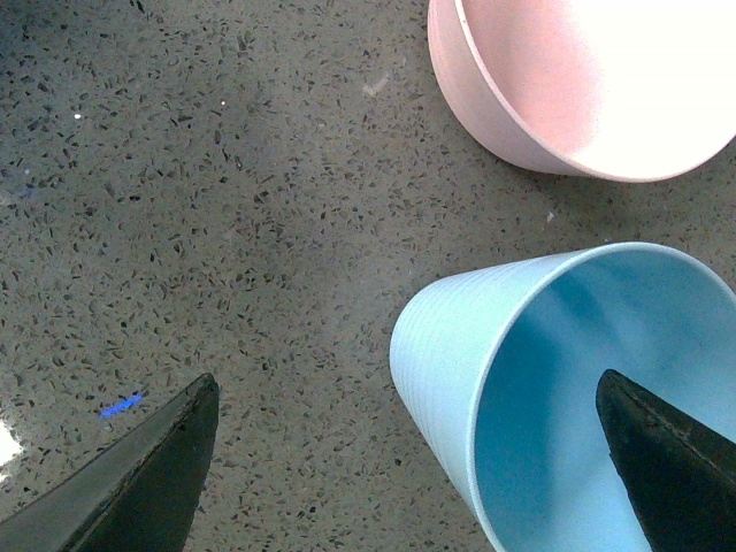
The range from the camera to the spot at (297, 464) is 16.0cm.
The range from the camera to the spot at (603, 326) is 13.4cm.
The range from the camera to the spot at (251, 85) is 15.2cm.
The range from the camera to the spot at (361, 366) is 16.6cm.
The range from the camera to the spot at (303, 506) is 16.1cm.
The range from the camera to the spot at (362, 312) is 16.5cm.
